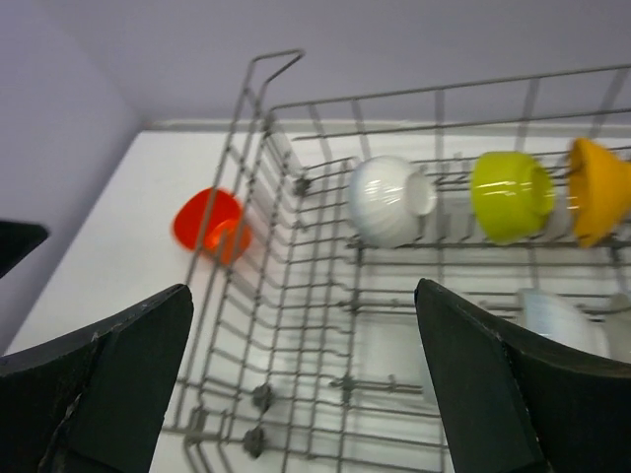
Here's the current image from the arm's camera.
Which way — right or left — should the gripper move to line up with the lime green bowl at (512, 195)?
right
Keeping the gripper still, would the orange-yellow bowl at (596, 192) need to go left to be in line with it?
yep
